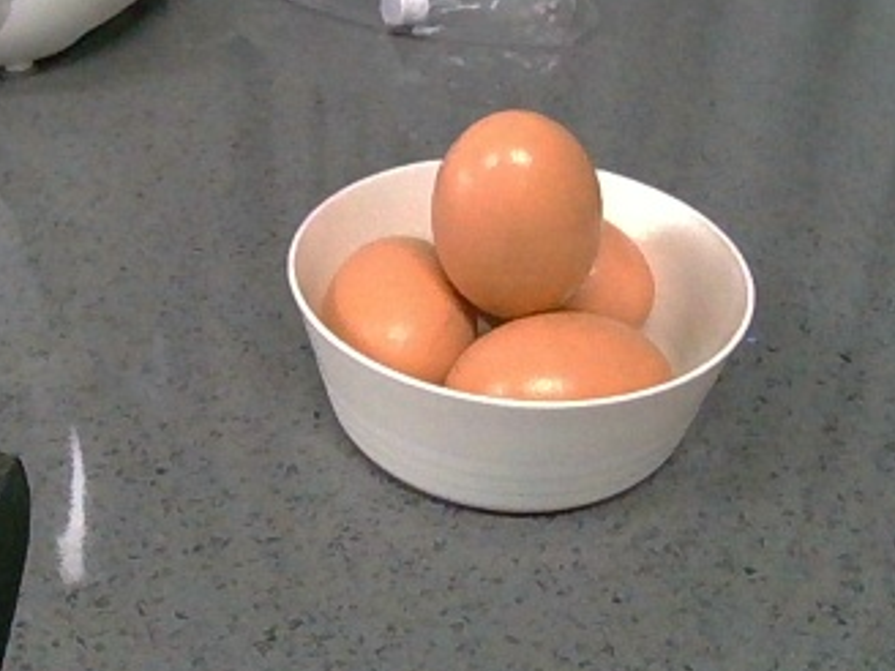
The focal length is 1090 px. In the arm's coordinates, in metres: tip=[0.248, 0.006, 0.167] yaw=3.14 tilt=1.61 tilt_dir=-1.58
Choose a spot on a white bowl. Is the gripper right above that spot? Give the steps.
White bowl: at (525, 451)
Where the gripper would land: below the image
Error right in the image ≈ 0.026 m
Error up in the image ≈ 0.113 m
Image right, in the arm's axes = (cos(yaw), sin(yaw)) = (cos(3.14), sin(3.14)) = (-1.000, 0.002)
Image up, in the arm's axes = (-sin(yaw), cos(yaw)) = (-0.002, -1.000)
Move = error right × image right + error up × image up = 0.026 × (-1.000, 0.002) + 0.113 × (-0.002, -1.000) = (-0.026, -0.113) m
New position = tip + move = (0.248, 0.006) + (-0.026, -0.113) = (0.222, -0.107) m
Distance to move = √((-0.026)² + (-0.113)²) = 0.116 m
Lined up (within 0.02 m)? 0.116 ≥ 0.02, so no
